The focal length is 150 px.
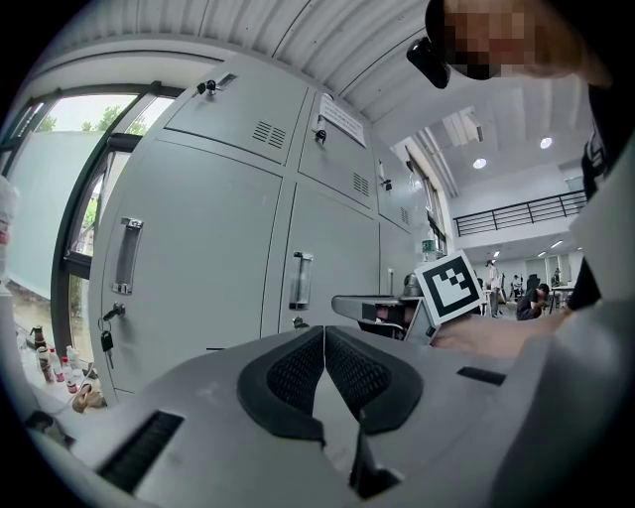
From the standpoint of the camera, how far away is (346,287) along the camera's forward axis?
1.116ft

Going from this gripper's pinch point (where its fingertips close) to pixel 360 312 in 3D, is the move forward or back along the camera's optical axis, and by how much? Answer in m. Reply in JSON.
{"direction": "forward", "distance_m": 0.076}

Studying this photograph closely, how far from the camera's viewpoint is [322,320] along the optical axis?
292 mm

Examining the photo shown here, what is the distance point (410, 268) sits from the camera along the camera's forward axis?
55.4 cm

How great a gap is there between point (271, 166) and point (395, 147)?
2664 mm

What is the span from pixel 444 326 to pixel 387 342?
11.5 centimetres

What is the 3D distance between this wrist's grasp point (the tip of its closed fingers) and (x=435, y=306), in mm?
113

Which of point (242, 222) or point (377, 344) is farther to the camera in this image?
point (242, 222)

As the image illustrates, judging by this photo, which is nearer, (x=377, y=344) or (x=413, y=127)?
(x=377, y=344)

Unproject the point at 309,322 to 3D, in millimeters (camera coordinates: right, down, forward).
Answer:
(-20, 135, 274)

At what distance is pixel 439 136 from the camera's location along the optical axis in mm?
2965

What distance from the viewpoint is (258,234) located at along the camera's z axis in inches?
9.50

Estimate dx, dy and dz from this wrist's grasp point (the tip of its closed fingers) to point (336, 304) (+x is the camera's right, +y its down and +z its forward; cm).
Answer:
(1.8, 2.1, 10.2)

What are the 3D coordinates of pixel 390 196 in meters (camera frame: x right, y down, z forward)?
(0.277, -0.220, 0.530)

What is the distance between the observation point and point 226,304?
0.656ft

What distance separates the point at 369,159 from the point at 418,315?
551 mm

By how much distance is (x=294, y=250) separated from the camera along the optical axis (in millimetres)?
276

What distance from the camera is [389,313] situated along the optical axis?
0.169 m

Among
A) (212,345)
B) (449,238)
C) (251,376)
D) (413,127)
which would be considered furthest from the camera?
(449,238)

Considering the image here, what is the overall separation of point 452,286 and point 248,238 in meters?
0.283

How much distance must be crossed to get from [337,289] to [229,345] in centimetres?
23.3

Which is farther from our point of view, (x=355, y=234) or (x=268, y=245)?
(x=355, y=234)

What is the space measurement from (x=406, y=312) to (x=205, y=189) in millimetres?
338

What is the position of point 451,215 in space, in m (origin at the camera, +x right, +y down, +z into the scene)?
(4.976, -1.414, 4.448)

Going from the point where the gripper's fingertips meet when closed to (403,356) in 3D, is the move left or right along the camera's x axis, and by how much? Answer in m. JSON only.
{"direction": "right", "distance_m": 0.032}

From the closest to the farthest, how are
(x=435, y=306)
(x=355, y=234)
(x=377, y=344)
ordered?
(x=377, y=344) < (x=435, y=306) < (x=355, y=234)

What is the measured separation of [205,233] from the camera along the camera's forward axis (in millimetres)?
193
